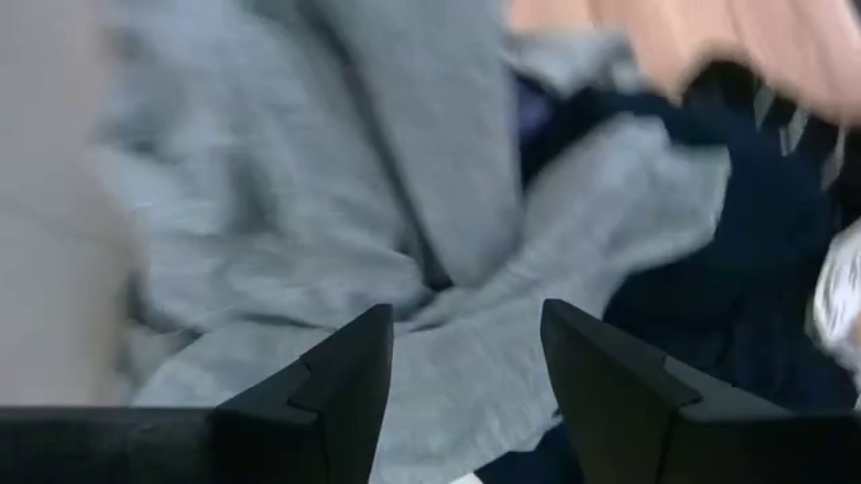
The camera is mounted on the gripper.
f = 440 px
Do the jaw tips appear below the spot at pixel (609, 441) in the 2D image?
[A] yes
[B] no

[B] no

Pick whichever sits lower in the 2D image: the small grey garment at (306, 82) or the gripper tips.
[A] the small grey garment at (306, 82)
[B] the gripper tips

[B] the gripper tips

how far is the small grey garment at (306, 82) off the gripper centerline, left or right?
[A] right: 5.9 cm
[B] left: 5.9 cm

[B] left: 5.9 cm

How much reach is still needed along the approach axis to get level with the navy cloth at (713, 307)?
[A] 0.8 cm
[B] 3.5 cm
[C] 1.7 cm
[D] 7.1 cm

[D] 7.1 cm

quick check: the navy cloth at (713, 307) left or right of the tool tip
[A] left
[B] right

[B] right

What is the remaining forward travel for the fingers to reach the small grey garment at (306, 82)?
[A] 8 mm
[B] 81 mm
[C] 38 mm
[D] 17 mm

[B] 81 mm

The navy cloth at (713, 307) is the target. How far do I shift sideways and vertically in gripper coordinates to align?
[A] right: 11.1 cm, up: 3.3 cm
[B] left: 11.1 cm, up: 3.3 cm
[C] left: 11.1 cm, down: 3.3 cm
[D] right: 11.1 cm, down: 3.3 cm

[D] right: 11.1 cm, down: 3.3 cm

